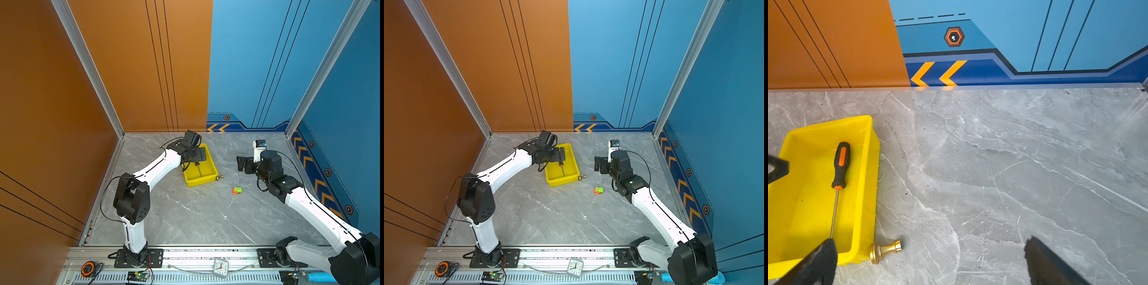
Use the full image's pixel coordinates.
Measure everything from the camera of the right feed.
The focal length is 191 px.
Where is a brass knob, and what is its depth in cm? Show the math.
Position in the image: (884, 251)
Edges: (870, 254), (901, 249)
Apparent span = √((901 - 870)² + (254 - 249)²) = 31 px
Actual span ≈ 4.7 cm
Depth = focal length × actual span / apparent span = 191 × 4.7 / 31 = 29.0 cm
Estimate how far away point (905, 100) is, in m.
0.510
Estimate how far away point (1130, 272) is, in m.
0.249
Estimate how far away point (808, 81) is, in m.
0.628
